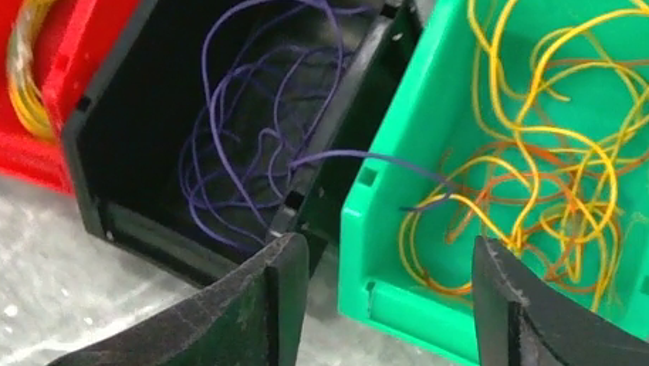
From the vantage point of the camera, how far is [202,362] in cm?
8.1

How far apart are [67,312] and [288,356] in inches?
10.43

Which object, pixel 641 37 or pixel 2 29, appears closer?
pixel 641 37

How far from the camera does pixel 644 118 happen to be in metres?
0.28

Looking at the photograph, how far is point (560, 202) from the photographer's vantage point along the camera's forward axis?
0.29 m

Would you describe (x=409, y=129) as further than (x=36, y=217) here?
No

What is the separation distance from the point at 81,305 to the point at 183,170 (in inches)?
3.63

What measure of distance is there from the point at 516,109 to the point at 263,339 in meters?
0.23

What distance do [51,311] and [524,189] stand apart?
264 mm

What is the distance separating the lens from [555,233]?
0.900 feet

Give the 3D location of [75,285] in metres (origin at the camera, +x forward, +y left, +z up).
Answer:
(0.362, 0.135, -0.057)

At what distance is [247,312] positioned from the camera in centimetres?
10.3

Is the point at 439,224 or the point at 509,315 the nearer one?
the point at 509,315

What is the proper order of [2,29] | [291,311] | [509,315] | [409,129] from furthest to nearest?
[2,29] > [409,129] > [291,311] > [509,315]

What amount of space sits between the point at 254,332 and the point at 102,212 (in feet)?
0.75

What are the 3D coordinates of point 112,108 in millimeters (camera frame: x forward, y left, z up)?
(298, 96, 34)

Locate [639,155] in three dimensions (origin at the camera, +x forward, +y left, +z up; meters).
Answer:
(0.277, -0.151, 0.013)

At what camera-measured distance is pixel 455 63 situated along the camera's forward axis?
26.9 centimetres

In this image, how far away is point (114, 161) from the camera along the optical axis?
31.1cm

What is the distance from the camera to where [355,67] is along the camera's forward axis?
25.7cm

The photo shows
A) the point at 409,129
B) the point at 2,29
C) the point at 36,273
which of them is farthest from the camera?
the point at 2,29

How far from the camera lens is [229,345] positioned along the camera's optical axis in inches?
3.62
